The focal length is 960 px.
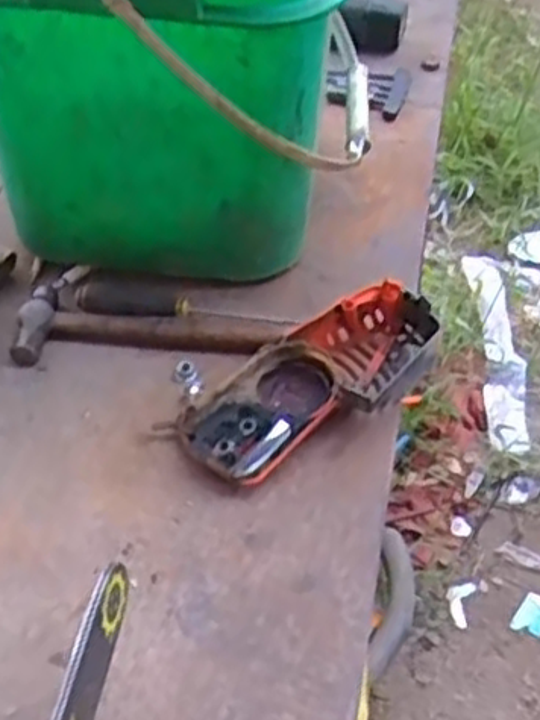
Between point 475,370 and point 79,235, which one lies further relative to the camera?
point 475,370

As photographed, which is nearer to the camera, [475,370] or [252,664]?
[252,664]

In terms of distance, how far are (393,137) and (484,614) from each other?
866 mm

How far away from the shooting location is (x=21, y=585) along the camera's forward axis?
2.188 ft

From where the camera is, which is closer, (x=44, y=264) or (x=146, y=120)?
(x=146, y=120)

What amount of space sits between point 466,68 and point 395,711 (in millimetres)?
1950

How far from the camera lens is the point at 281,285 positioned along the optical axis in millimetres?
856

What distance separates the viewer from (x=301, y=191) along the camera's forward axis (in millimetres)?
806

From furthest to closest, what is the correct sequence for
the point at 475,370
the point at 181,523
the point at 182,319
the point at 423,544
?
the point at 475,370 → the point at 423,544 → the point at 182,319 → the point at 181,523

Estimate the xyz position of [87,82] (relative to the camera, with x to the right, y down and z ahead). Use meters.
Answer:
(-0.135, -0.205, 0.702)

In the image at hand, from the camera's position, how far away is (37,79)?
70.9cm

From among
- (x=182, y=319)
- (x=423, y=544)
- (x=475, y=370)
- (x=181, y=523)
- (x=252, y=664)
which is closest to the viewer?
(x=252, y=664)

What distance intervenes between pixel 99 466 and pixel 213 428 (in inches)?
3.58

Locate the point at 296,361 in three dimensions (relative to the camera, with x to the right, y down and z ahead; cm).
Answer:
(2.1, 0.1, 76.7)

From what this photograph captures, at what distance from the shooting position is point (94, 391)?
30.80 inches

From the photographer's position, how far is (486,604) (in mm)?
1570

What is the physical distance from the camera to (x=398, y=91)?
41.70 inches

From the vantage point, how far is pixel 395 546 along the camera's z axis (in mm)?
1436

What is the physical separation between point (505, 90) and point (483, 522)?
1515mm

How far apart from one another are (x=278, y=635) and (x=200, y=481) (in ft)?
0.423

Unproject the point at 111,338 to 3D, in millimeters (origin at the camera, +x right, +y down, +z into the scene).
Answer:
(-133, -18, 803)

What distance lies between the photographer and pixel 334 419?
746 mm

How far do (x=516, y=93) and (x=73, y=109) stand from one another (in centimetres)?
222.8
